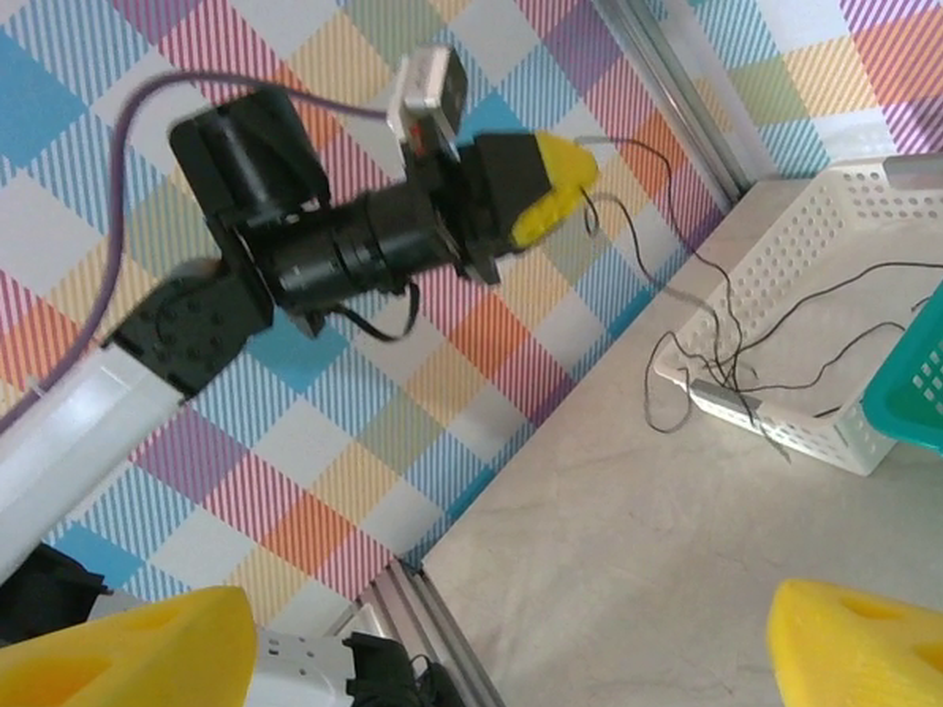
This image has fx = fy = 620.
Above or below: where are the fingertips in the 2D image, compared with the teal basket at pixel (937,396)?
In the 2D image, the fingertips are below the teal basket at pixel (937,396).
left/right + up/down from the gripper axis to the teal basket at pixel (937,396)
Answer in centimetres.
Go 29.0 cm right and 11.8 cm down.
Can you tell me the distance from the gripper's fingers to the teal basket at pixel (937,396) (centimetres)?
That's about 43.3 cm.
